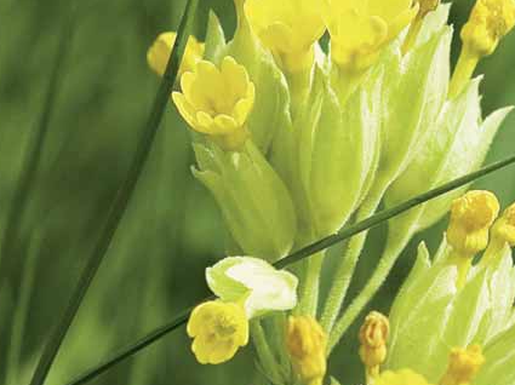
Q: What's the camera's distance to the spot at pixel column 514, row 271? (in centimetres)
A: ~34.7 centimetres
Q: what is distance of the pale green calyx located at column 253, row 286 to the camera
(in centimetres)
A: ~32.0 centimetres
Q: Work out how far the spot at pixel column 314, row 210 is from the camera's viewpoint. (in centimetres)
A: ~33.9 centimetres
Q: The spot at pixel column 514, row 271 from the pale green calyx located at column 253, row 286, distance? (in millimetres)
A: ~42 millimetres
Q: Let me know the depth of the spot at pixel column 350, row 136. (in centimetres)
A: ~33.4 centimetres
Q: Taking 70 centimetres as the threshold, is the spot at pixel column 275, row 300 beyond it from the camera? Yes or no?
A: No
